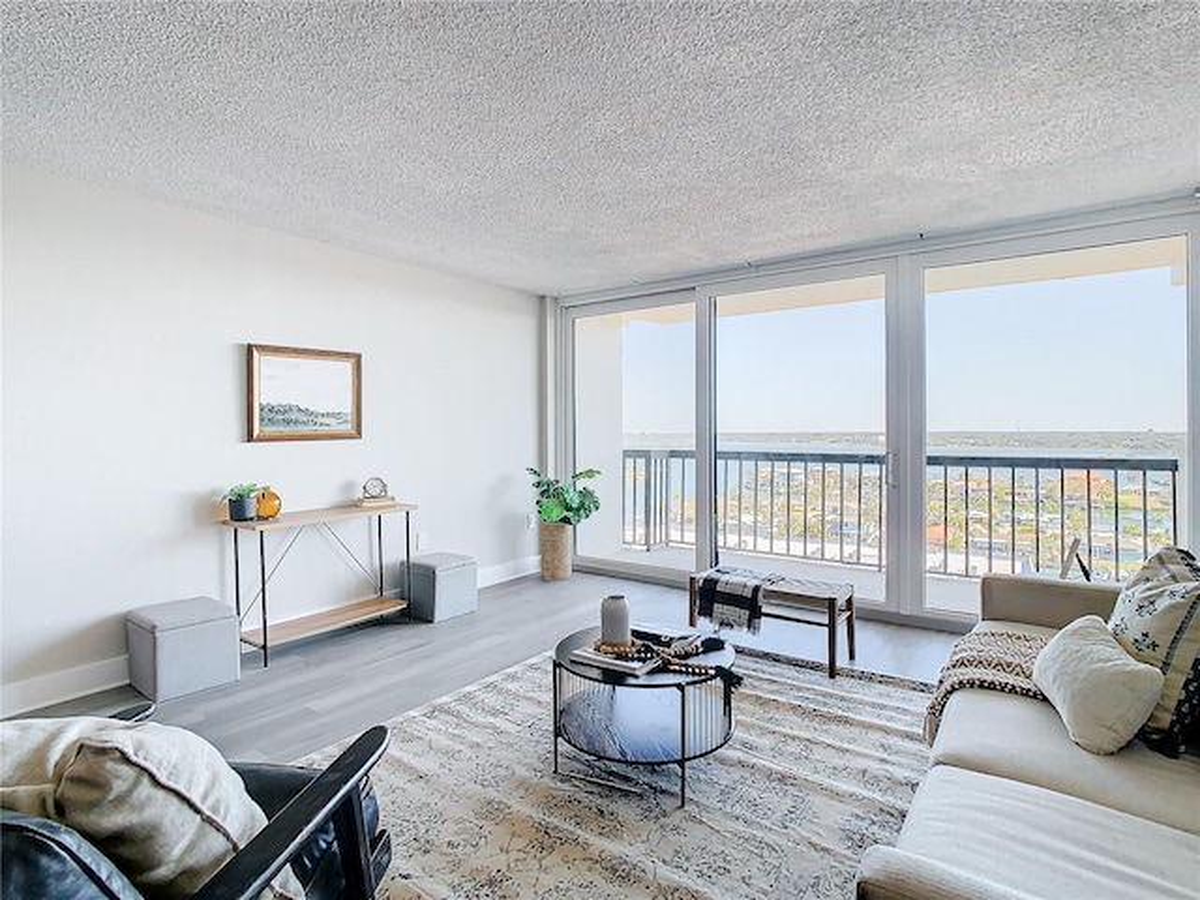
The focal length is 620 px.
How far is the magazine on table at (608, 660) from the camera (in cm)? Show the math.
Edges: (568, 655), (655, 668)
Real span ≈ 30.4 cm
Span in pixels = √((655 - 568)² + (668 - 655)²) = 88 px
Distance from the camera = focal length × real span / span in pixels = 620 × 30.4 / 88 = 214.2 cm
